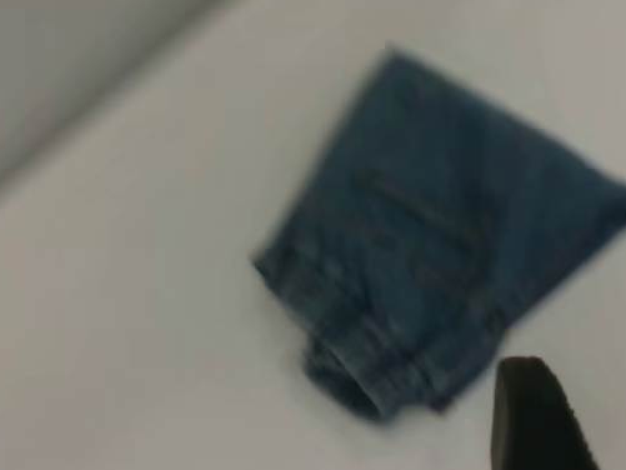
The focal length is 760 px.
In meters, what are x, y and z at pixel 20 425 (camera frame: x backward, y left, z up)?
(-0.678, 0.250, -0.164)

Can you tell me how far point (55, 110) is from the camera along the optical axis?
77.8 centimetres

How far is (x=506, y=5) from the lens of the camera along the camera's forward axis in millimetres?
787

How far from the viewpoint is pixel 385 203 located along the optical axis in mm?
699

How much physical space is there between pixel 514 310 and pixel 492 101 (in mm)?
223

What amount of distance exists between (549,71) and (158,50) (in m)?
0.403

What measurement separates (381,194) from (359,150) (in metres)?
0.054

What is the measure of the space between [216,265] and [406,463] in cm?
25.2

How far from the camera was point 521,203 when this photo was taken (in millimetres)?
662

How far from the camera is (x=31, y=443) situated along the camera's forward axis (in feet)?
2.190

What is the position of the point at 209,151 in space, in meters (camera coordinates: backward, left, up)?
(-0.778, 0.104, 0.084)

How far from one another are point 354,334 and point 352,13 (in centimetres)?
37.6

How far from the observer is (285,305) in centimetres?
67.7

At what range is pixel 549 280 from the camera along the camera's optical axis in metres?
0.625

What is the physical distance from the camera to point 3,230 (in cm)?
78.9

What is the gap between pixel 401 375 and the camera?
1.987ft

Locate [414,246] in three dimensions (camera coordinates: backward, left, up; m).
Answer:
(-0.665, -0.089, -0.010)

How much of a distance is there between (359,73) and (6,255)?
393 mm
